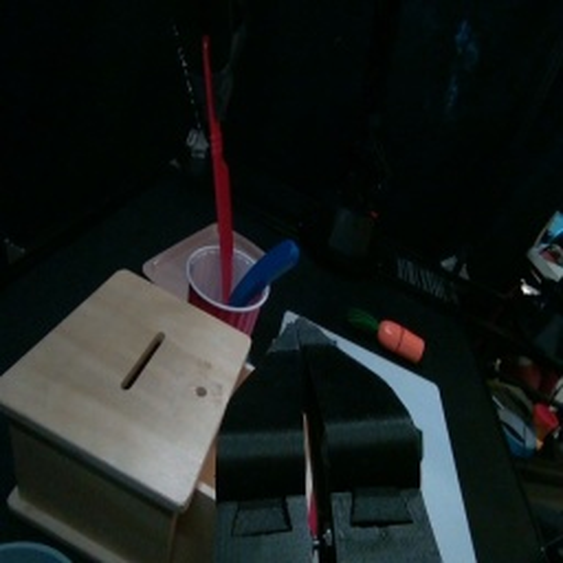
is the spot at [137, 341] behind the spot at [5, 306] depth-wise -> Nope
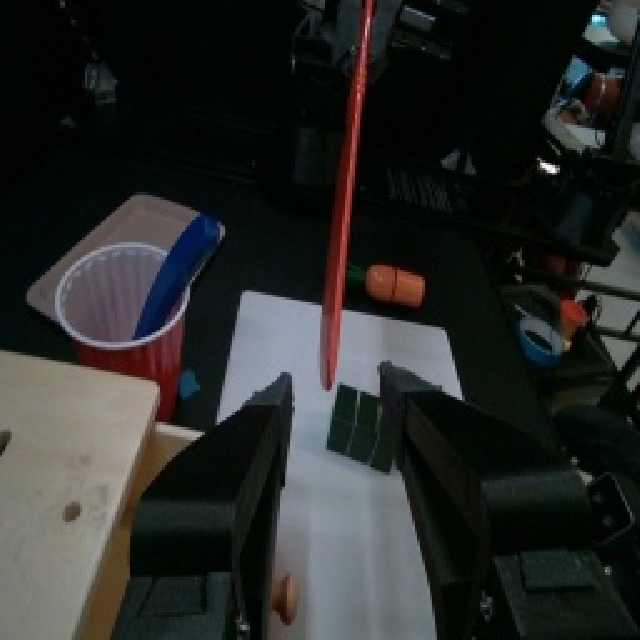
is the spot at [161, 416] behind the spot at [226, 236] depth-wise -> Nope
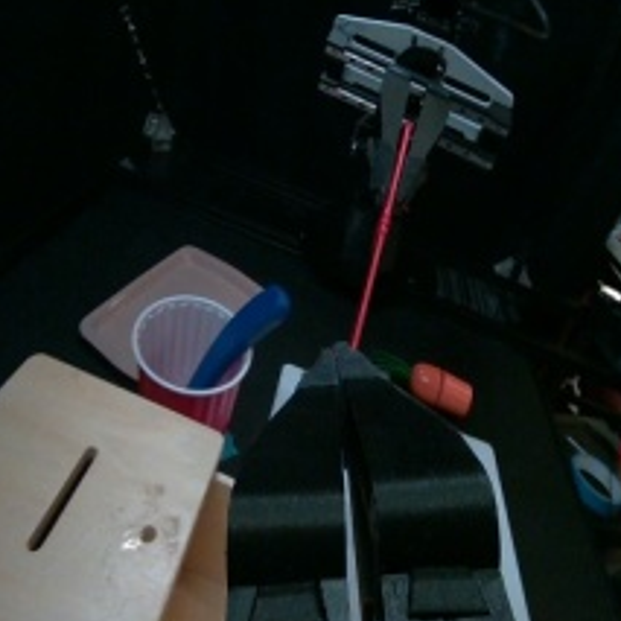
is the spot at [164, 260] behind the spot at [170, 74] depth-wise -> Nope
